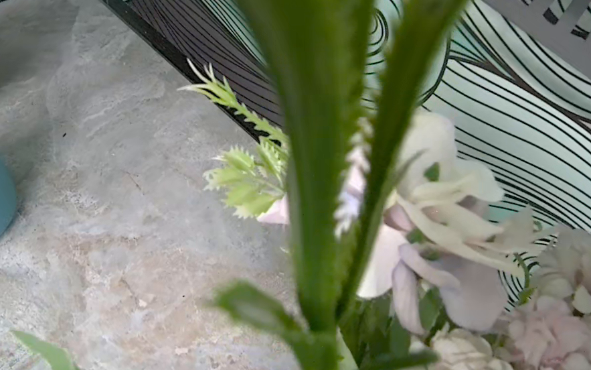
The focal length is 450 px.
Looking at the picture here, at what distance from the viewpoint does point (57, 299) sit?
40.0 cm

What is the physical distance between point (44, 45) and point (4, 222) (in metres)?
0.231

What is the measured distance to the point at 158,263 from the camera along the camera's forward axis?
44.3 centimetres

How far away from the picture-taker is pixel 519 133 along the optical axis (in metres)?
0.396

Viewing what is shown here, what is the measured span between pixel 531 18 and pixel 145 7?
1.800 ft

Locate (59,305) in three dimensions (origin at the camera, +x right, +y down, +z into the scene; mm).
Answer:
(-204, 97, 399)

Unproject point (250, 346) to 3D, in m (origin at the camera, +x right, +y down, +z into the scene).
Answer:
(-0.040, 0.141, 0.427)

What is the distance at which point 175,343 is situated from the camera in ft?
1.345

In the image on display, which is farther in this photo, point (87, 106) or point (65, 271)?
point (87, 106)

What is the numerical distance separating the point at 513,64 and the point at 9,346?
0.465 m

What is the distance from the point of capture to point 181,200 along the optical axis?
0.485 m

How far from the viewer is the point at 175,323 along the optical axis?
1.375ft

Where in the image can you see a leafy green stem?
[318, 135]

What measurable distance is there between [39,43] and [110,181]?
0.669ft

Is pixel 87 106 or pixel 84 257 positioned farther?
pixel 87 106

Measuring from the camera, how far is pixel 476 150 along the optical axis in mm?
430

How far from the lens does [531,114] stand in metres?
0.381
